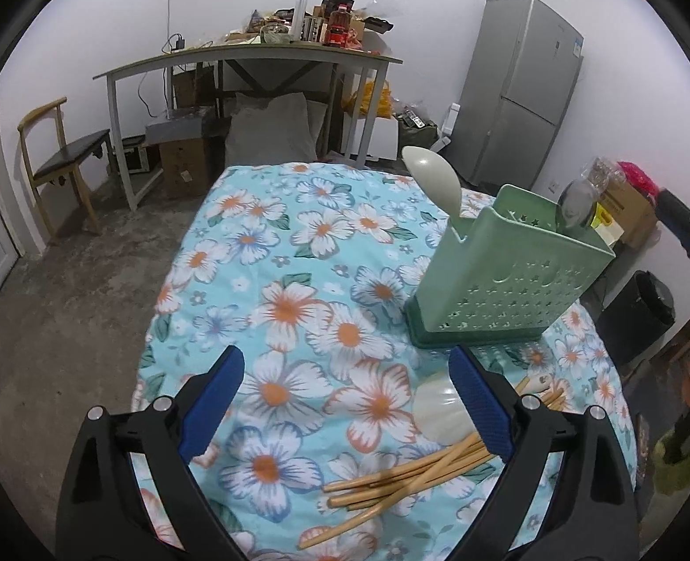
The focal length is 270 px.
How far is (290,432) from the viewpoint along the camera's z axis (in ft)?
0.522

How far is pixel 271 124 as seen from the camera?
1.193 metres

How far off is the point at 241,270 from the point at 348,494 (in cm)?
21.0

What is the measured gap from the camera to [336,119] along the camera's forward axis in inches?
60.79

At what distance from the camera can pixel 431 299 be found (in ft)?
0.714

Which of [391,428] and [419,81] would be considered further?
[419,81]

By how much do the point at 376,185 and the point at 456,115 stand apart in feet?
6.493

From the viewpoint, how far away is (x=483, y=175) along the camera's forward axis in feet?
5.588

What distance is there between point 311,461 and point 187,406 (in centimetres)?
11.7

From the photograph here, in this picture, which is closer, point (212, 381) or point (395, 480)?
point (212, 381)

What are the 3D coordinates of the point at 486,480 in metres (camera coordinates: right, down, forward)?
(0.111, 0.159, 0.149)

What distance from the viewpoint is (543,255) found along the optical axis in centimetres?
15.7

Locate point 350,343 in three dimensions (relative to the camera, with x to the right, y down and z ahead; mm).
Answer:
(4, 48, 201)

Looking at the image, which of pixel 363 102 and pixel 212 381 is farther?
pixel 363 102

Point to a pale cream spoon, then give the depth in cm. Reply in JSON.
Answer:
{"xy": [434, 175], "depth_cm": 16.4}

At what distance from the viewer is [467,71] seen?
1.552 m

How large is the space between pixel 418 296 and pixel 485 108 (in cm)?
196.8

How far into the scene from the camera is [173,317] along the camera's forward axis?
20.6 cm

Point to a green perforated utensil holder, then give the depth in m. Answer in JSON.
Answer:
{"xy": [508, 276], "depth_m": 0.173}

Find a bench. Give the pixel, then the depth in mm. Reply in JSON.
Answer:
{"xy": [240, 276], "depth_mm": 240}
